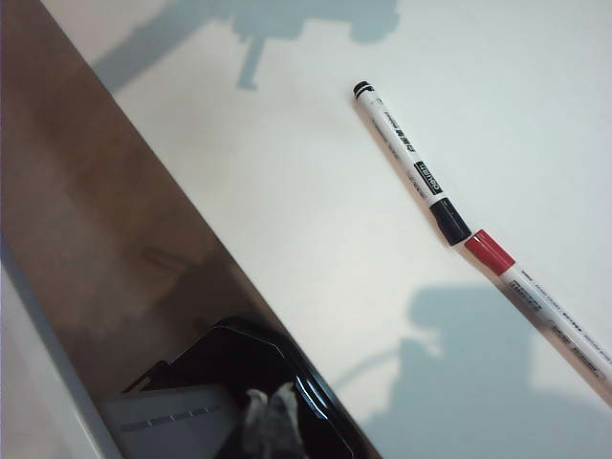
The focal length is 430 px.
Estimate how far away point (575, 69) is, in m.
0.317
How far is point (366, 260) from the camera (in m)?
0.324
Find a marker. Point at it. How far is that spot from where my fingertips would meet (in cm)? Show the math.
Where the fingertips would meet: pixel (270, 397), depth ≈ 9.6 cm
Marker: pixel (451, 224), depth ≈ 30.3 cm
Forward = object depth − fingertip depth = 30.3 − 9.6 = 20.7 cm
Right of the fingertips ≈ 10.7 cm
Down from the fingertips ≈ -4.0 cm
Total distance = √(forward² + right² + down²) = √(20.7² + 10.7² + (-4.0)²) = 23.6 cm
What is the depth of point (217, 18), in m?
0.401
